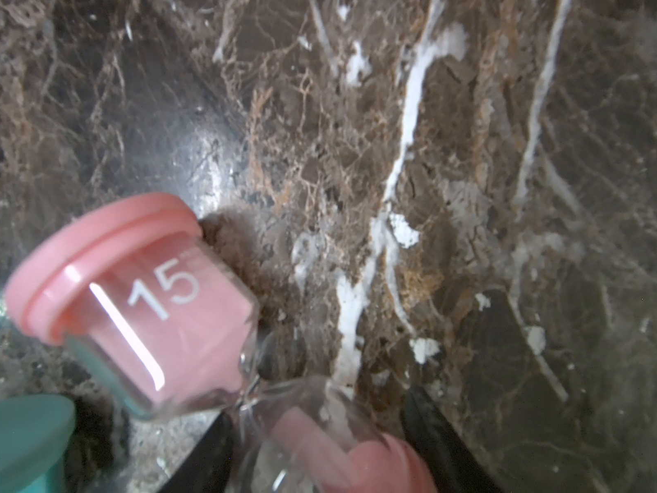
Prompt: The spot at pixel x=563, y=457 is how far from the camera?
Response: 9.9 cm

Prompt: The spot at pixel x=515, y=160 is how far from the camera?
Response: 9.3 cm

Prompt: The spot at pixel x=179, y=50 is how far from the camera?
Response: 9.2 cm

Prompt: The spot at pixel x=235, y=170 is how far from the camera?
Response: 9.4 cm

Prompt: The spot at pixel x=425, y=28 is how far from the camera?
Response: 9.1 cm

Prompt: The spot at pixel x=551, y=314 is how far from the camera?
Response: 9.6 cm

